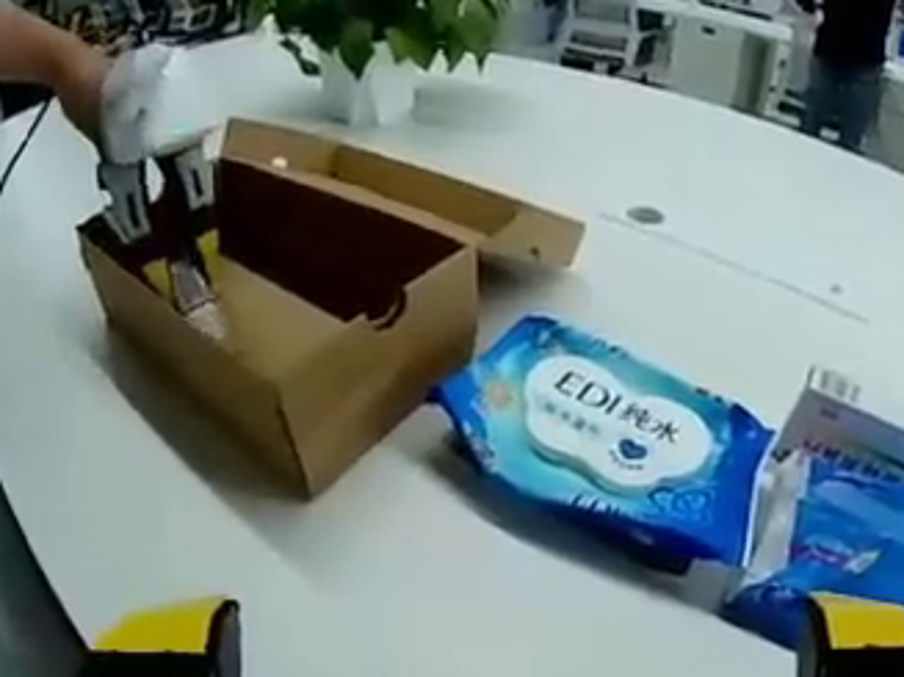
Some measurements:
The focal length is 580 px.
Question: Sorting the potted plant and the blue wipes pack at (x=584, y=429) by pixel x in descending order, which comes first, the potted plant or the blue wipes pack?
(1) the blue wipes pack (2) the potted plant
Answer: 1

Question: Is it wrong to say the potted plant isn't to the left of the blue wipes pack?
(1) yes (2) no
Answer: 1

